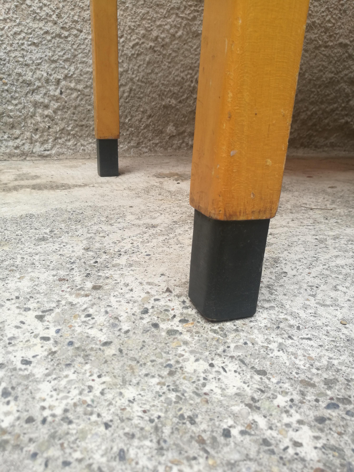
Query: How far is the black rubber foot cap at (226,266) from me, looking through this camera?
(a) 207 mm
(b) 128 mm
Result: a
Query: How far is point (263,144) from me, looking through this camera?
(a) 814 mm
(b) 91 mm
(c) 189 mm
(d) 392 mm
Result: c
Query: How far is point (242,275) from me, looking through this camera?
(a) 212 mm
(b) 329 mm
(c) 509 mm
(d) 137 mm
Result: a
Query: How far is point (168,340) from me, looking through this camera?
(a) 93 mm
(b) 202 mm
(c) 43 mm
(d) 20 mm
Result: b
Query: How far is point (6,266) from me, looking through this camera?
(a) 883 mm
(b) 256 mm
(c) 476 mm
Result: b
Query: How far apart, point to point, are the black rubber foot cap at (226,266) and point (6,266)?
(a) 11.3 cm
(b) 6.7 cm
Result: a
